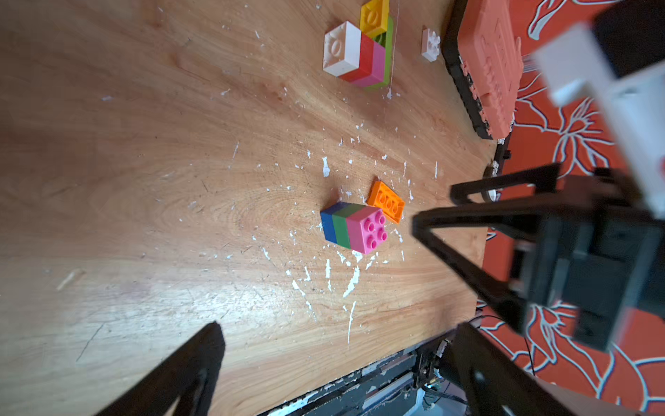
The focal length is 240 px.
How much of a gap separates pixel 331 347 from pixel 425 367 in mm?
284

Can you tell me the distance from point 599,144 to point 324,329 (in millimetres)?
817

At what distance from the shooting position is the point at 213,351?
0.304 feet

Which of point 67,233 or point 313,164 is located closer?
point 67,233

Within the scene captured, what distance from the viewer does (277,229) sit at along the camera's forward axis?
0.216m

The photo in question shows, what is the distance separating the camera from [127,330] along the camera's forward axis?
0.154 m

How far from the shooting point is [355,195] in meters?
0.280

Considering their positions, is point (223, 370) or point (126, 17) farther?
point (223, 370)

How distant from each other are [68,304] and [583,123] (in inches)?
38.88

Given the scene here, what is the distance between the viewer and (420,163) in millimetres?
370

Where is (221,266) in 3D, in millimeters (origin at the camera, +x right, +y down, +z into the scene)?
(-86, 43, 187)

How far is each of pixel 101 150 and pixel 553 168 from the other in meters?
0.312

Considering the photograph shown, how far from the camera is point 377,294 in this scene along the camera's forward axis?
33.2cm

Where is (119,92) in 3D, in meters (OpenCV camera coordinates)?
(-0.123, -0.063, 0.137)

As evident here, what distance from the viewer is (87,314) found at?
141 millimetres

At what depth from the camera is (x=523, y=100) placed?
2.351 feet

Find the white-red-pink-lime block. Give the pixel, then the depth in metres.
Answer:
[361, 55], 0.216 metres
